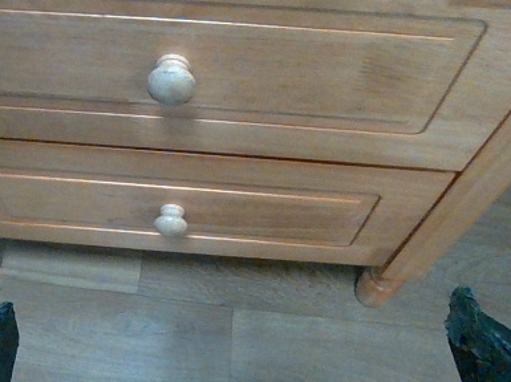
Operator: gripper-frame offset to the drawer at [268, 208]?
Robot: Right 6.0 cm, down 14.2 cm, forward 27.5 cm.
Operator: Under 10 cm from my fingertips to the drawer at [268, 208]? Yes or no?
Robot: No.
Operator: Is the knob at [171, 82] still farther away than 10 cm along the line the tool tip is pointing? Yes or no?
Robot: Yes.
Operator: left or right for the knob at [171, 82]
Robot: Left.
